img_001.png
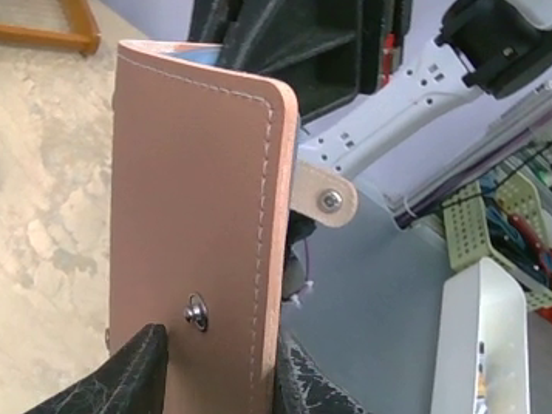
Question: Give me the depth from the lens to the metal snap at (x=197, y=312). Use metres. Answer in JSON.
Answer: {"answer_m": 0.141}

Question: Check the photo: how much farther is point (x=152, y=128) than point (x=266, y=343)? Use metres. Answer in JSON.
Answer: {"answer_m": 0.020}

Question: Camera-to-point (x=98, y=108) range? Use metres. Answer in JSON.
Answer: {"answer_m": 0.737}

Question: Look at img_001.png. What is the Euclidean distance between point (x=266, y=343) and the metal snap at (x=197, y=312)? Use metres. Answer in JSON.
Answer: {"answer_m": 0.024}

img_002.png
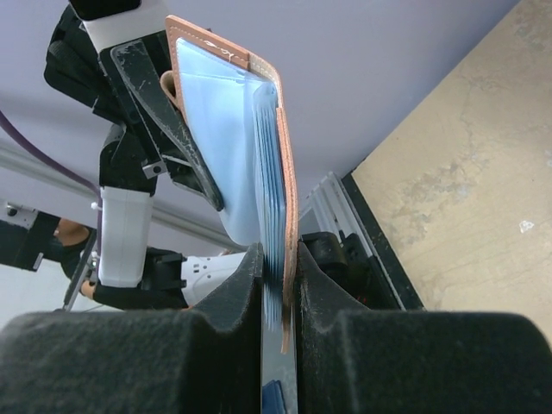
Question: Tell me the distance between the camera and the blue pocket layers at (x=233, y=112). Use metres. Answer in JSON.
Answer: {"answer_m": 0.153}

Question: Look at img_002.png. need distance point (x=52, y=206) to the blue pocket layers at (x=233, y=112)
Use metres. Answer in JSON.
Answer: {"answer_m": 1.009}

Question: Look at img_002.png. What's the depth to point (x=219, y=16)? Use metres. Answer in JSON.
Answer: {"answer_m": 0.551}

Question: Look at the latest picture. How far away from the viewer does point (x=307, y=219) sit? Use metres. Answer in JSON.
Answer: {"answer_m": 0.829}

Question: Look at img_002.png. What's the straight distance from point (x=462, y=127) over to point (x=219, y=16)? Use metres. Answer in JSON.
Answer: {"answer_m": 0.451}

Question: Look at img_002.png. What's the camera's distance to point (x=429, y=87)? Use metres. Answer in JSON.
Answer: {"answer_m": 0.689}

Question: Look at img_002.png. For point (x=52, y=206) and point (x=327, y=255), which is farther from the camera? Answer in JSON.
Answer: {"answer": "point (x=52, y=206)"}

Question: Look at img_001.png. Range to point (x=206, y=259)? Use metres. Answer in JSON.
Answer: {"answer_m": 0.136}

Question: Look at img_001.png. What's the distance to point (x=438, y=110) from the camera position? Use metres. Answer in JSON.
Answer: {"answer_m": 0.579}

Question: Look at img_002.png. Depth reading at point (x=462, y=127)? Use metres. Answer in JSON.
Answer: {"answer_m": 0.578}

